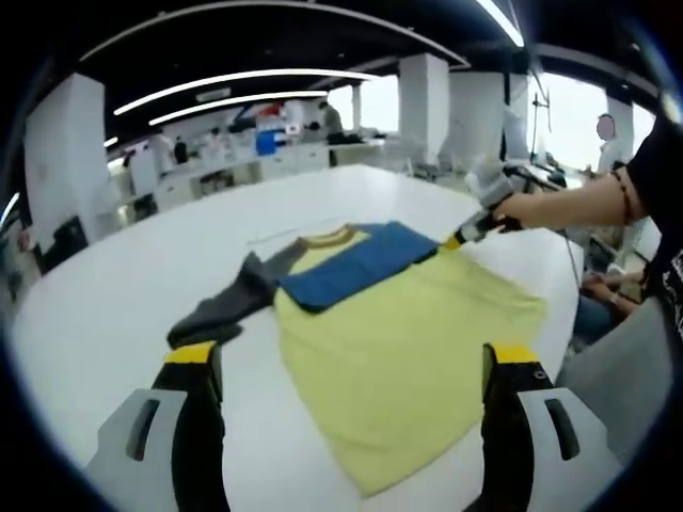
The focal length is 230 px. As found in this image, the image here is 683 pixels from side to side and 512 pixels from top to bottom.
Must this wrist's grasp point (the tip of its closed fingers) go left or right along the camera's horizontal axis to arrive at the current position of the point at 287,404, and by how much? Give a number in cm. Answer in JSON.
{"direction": "left", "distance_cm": 5.9}

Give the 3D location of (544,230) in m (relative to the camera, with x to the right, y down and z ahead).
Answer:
(0.590, -0.060, 0.497)

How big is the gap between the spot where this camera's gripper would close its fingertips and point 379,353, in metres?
0.13

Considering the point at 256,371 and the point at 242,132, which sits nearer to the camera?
the point at 256,371

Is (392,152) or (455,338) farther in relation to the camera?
(392,152)

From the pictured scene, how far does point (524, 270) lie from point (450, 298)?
20.0cm

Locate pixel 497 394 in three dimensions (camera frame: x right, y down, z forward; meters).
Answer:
(0.058, 0.056, 0.061)

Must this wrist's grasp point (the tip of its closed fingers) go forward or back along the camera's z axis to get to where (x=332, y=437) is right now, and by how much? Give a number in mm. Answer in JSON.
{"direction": "forward", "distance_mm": 28}

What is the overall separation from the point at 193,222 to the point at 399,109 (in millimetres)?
4829

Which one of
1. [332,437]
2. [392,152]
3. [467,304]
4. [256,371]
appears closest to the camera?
[332,437]

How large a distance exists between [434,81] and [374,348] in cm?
479.8

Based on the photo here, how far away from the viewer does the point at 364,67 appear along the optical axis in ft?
13.68

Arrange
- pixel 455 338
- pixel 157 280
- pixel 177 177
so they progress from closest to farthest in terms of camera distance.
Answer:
pixel 455 338 < pixel 157 280 < pixel 177 177

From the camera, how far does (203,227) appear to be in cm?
56.6

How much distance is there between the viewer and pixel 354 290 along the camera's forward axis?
1.067 ft

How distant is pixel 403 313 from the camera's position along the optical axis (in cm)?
28.7

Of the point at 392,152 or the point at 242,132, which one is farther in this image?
the point at 242,132

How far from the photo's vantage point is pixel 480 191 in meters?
0.31

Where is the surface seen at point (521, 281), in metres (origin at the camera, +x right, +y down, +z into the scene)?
(0.309, 0.055, 0.322)

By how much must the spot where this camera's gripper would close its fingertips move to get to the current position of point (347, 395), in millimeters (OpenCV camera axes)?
(0, 93, 68)

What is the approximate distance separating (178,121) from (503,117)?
686.5cm

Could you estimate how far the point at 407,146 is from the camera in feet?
8.35

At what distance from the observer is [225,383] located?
7.64 inches

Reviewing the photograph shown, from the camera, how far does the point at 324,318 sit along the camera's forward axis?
0.924 ft

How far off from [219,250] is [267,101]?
6535 mm

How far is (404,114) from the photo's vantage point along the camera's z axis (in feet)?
13.21

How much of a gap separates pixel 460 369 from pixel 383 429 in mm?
107
